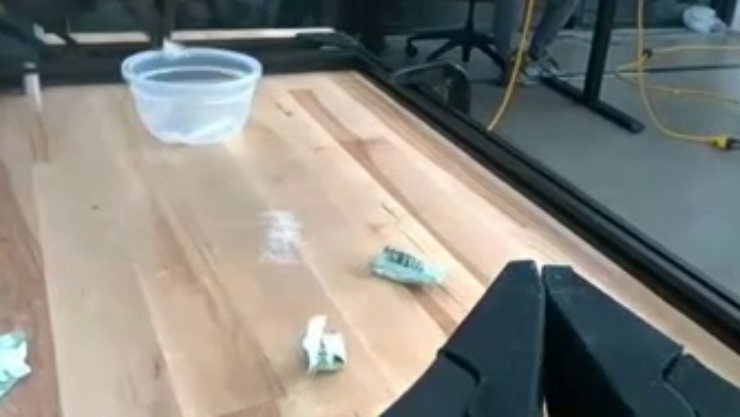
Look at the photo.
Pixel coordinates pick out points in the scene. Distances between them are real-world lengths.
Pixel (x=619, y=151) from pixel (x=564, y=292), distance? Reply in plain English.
Somewhere around 305.4 cm.

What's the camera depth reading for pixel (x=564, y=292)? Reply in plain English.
About 9.1 cm.

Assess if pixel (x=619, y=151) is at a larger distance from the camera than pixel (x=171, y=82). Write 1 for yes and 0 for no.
1

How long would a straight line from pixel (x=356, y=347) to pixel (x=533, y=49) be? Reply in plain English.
Best guess: 322.8 cm.

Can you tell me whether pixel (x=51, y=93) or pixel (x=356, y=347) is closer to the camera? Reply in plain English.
It's pixel (x=356, y=347).

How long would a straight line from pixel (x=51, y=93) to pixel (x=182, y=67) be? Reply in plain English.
Estimated: 13.4 cm.

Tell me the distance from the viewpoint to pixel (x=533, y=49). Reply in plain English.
338.1 cm or so.

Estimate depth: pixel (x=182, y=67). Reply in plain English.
Approximately 62.8 cm.

